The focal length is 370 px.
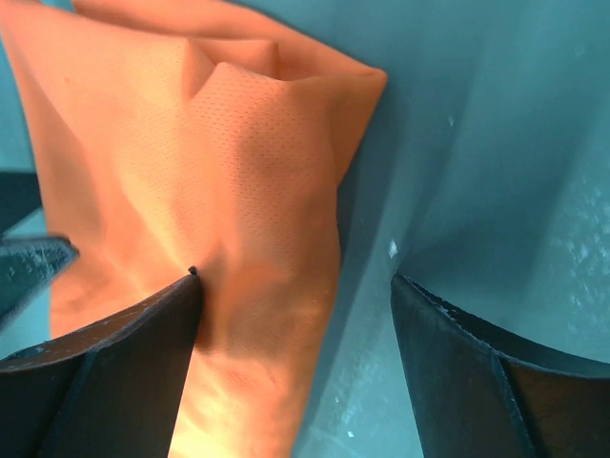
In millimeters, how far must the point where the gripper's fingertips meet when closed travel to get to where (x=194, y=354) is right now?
51

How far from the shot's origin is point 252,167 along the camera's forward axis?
0.367 feet

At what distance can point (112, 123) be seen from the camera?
146 millimetres

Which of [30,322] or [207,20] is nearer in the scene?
[207,20]

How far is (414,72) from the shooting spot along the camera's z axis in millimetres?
123

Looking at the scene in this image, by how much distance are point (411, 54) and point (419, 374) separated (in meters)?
0.102

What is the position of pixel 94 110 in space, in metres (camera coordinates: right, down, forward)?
(-0.084, -0.049, 0.148)

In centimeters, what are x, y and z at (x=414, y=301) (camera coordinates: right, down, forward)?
(3.5, 2.2, 12.1)

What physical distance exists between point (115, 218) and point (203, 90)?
0.091m

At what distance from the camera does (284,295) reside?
127 mm

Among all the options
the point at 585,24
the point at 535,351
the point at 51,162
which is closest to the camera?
the point at 535,351

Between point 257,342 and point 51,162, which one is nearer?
point 257,342

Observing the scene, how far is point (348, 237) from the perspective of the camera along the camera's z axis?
0.154 m

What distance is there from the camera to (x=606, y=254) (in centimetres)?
11.4

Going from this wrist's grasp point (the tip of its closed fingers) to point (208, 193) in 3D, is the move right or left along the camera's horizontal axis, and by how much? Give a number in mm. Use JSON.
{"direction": "left", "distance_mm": 30}

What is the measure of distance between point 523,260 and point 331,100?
3.28 inches

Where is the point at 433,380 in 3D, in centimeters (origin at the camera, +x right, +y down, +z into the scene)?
(3.6, 4.1, 10.3)

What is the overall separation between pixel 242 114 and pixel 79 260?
14.6cm

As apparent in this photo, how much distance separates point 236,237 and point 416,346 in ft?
0.221

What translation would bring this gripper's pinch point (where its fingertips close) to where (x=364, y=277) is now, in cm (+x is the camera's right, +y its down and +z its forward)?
(2.9, -0.1, 0.7)

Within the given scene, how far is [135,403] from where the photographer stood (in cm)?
8.9

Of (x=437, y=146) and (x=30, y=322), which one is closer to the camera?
(x=437, y=146)

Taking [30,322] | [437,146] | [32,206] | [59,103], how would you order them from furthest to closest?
[30,322] > [32,206] > [59,103] > [437,146]

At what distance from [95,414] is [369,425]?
14.4cm

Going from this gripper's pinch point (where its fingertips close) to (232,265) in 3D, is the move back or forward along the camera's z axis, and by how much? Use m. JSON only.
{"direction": "back", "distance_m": 0.019}

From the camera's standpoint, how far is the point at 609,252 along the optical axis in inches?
4.46

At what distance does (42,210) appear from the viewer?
252mm
